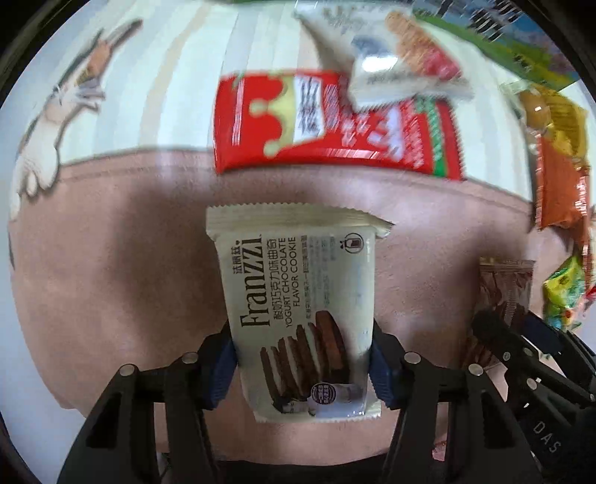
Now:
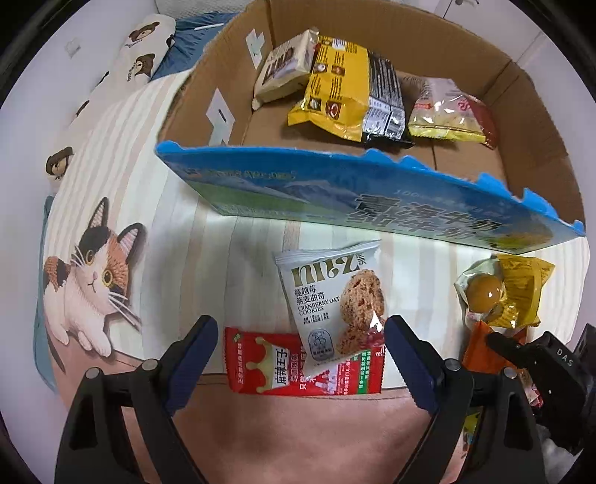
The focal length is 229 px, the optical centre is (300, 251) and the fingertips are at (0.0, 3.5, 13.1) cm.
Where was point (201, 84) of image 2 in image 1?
out of view
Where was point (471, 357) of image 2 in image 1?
[546, 176]
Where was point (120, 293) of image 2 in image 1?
[89, 81]
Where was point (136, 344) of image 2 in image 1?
[88, 132]
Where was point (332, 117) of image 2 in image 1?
out of view
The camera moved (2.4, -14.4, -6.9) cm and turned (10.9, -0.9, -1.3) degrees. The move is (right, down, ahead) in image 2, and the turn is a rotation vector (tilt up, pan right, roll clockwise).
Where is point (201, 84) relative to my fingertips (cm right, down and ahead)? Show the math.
Same point in image 1: out of view, so can't triangulate
Depth ~ 11.3 cm
Right of the camera ~ -6.7 cm
Down from the camera ~ -11.3 cm
Offset = (right, down, depth) - fingertips = (-6.7, -11.3, 11.3) - (0.0, 3.5, 13.1) = (-6.7, -14.8, -1.8) cm
Between the fingers? no
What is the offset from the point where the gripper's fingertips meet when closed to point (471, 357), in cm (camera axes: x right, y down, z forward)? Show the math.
Same point in image 1: (546, 176)
Lens distortion: too large to triangulate
Depth ~ 15.2 cm
Right of the camera ~ 16.1 cm
Down from the camera ~ 10.0 cm
Offset = (right, down, depth) - fingertips = (16.1, 10.0, 15.2) - (0.0, 3.5, 13.1) = (16.1, 6.5, 2.1) cm
Between the fingers? no
